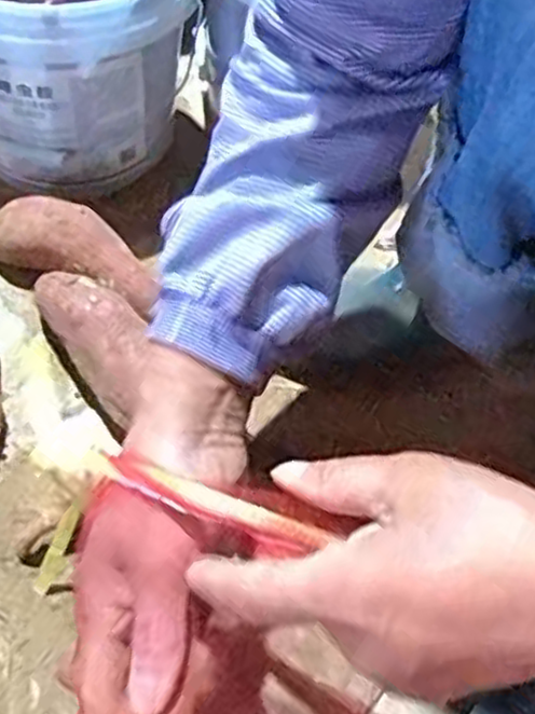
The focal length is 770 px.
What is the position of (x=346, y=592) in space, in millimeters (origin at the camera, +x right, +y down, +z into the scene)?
(25, 73, 260)

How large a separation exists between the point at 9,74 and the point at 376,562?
0.43 metres

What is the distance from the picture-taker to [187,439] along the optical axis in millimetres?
338

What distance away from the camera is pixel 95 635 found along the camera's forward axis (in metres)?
0.34

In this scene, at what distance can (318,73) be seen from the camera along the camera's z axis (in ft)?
1.07

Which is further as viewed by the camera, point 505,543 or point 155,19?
point 155,19

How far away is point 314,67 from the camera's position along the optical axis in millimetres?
328

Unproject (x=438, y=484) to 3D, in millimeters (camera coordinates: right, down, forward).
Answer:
(57, 42, 272)

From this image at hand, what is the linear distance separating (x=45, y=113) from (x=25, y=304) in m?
0.14

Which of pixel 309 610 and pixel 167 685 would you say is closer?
pixel 309 610

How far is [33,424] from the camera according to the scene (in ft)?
1.71

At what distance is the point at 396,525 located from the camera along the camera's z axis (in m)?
0.27

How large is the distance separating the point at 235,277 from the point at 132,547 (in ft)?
0.39

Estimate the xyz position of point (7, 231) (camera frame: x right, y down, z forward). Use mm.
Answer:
(-193, -93, 556)

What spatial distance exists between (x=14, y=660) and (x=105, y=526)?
6.50 inches

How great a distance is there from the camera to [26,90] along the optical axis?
53.4 cm

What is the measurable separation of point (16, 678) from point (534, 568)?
0.31m

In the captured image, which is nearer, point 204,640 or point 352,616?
point 352,616

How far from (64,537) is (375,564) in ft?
0.74

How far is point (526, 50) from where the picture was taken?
26.1 cm

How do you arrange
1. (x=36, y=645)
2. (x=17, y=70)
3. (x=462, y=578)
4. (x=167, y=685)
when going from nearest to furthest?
(x=462, y=578)
(x=167, y=685)
(x=36, y=645)
(x=17, y=70)

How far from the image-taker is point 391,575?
259 mm

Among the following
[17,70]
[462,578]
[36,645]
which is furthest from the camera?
[17,70]
